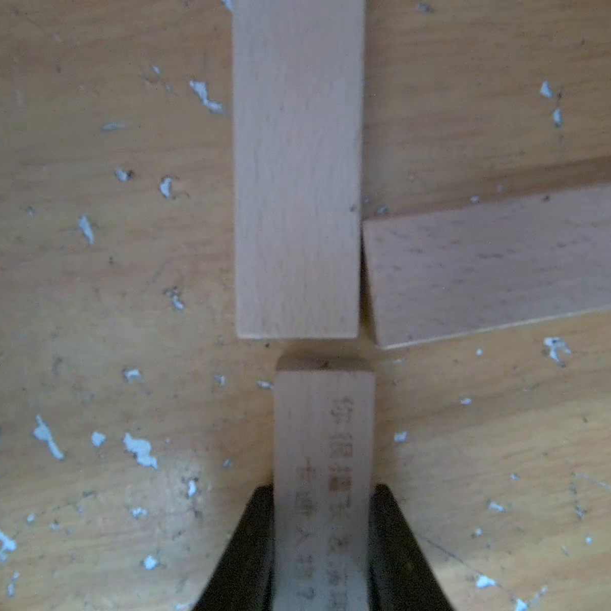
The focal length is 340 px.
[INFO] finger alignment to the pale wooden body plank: right 2 inches; up 2 inches
